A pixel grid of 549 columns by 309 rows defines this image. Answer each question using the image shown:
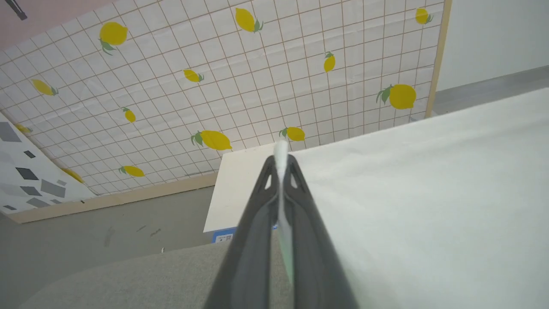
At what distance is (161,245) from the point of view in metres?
0.66

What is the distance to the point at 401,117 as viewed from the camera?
63.7 centimetres

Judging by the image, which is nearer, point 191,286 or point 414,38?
point 191,286

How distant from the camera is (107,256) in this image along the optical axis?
676mm

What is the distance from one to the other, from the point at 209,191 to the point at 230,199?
0.27 meters

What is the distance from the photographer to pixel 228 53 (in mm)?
510

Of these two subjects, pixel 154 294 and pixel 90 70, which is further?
pixel 90 70

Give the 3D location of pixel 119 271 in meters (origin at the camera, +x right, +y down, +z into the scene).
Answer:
(-0.176, 0.143, 0.235)

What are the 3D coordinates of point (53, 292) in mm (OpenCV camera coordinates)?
(-262, 174, 234)

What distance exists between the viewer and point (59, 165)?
2.301 ft

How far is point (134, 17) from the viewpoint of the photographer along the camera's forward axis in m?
0.45

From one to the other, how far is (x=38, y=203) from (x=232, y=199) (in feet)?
2.96

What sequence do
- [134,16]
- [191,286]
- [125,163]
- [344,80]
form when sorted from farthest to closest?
[125,163] → [344,80] → [134,16] → [191,286]

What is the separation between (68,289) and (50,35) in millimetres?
558

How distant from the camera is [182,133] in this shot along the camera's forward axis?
0.65m

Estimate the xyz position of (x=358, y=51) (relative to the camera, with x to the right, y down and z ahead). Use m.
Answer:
(0.212, -0.235, 0.518)

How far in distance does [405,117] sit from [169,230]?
2.740ft

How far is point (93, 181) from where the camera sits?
757 millimetres

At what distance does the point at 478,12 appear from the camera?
620 mm

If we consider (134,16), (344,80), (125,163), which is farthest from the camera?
(125,163)

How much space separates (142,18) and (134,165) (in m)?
0.47

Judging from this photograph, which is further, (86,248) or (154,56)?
(86,248)

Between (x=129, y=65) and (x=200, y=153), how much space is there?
1.016ft
